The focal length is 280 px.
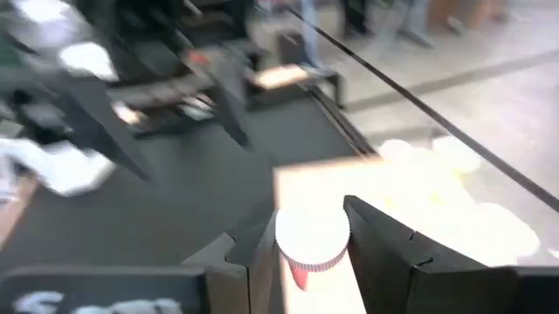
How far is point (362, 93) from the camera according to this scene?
2.35 metres

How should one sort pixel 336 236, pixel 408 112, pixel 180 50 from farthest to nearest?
pixel 408 112 → pixel 180 50 → pixel 336 236

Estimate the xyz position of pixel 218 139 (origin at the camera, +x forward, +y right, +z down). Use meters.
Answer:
(0.674, -0.147, -0.047)

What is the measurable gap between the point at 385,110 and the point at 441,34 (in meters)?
1.61

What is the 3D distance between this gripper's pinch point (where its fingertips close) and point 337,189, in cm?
21.8

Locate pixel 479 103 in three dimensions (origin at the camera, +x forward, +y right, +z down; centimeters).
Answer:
(204.7, 145.0, -40.6)

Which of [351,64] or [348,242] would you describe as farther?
[351,64]

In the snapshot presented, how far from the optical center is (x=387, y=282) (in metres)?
0.07

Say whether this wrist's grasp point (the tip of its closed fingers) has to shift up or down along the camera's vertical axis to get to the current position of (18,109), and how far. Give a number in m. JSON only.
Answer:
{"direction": "up", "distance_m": 0.049}

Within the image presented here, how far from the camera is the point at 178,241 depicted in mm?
469

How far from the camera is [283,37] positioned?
3023 millimetres

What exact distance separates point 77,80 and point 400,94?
2.41 metres

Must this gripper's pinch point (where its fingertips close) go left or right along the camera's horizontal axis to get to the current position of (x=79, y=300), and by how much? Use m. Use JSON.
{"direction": "left", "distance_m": 0.036}

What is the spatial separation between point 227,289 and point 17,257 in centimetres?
64.6

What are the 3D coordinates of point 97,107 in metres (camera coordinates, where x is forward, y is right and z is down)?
(0.179, -0.117, -0.033)

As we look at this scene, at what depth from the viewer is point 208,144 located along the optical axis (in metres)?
0.66

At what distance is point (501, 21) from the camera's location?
308.4 cm

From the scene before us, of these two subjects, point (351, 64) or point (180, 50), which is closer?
point (180, 50)

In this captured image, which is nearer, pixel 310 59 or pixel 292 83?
pixel 292 83

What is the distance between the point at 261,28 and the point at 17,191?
11.811 feet

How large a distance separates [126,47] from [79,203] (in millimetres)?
487

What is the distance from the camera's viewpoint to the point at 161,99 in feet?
0.72

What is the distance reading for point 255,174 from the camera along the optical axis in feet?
1.86

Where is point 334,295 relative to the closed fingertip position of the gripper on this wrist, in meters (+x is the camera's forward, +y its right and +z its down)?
(0.126, 0.035, 0.096)

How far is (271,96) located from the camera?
76.6 centimetres

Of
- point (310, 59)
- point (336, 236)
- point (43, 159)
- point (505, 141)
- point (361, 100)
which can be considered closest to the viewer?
point (336, 236)

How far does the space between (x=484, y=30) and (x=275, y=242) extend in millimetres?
3861
